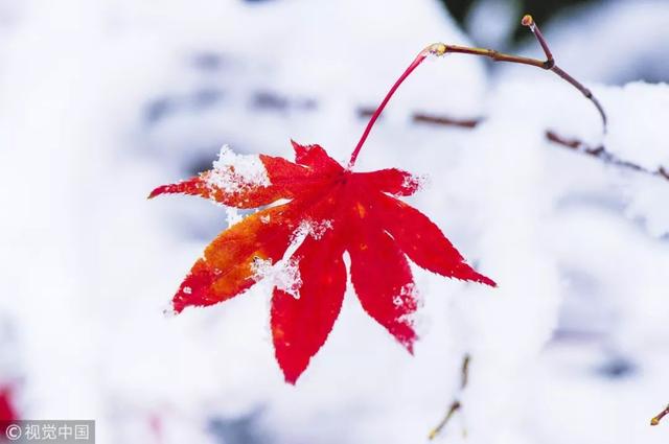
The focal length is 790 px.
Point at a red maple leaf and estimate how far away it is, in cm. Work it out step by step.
Position in the image: (319, 242)
Endpoints: (150, 195), (491, 280)
Size in pixels = √((491 − 150)² + (280 − 195)²) = 351 px
True size ≈ 6.5 cm
Depth = focal length × true size ÷ size in pixels = 790 × 6.5 ÷ 351 = 14.6 cm
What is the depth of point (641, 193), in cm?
19.6
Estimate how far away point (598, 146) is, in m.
0.201
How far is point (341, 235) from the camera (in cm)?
15.0
